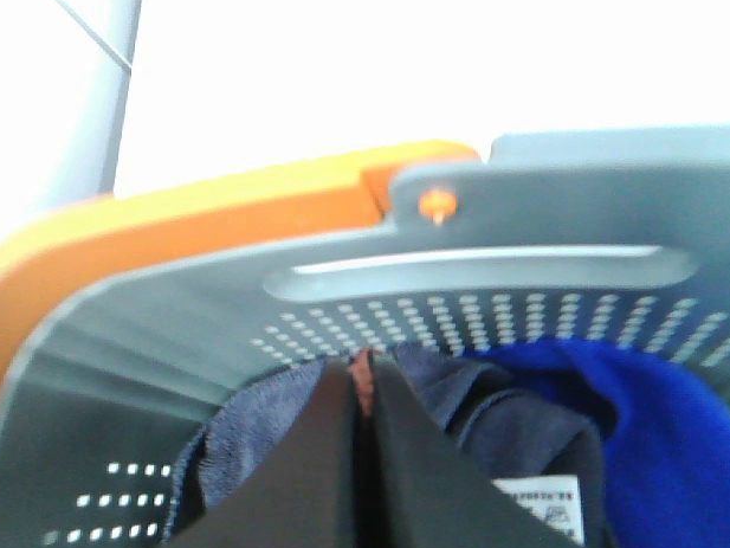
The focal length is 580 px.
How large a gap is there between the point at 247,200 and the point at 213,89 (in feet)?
0.982

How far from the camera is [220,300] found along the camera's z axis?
0.593ft

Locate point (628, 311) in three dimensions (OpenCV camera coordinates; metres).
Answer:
(0.082, 0.012, 0.184)

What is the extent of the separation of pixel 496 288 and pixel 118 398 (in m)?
0.130

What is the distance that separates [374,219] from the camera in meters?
0.140

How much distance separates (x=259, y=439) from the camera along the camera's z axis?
0.769 feet

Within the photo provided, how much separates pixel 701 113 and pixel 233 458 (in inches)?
11.26

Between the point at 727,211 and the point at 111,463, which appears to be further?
the point at 111,463

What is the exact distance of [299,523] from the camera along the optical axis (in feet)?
0.214

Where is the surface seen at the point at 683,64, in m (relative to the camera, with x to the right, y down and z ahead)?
(0.173, -0.114, 0.318)

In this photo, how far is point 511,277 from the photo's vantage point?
17.3 centimetres

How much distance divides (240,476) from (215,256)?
0.111 metres

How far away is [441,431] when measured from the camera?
0.089 metres

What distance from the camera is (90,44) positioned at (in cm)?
41.8

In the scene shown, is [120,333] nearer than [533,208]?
No

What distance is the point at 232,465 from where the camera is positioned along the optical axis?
9.11 inches

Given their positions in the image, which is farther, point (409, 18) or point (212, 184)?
point (409, 18)

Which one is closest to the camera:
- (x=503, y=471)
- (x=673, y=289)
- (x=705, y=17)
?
(x=673, y=289)

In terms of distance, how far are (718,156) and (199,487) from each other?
0.204m

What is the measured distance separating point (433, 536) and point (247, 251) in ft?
0.337

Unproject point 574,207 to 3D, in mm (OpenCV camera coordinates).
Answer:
(46, -15, 129)

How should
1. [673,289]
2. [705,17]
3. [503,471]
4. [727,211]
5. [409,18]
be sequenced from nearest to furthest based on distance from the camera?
[727,211] → [673,289] → [503,471] → [705,17] → [409,18]

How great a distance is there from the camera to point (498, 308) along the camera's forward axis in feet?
0.631
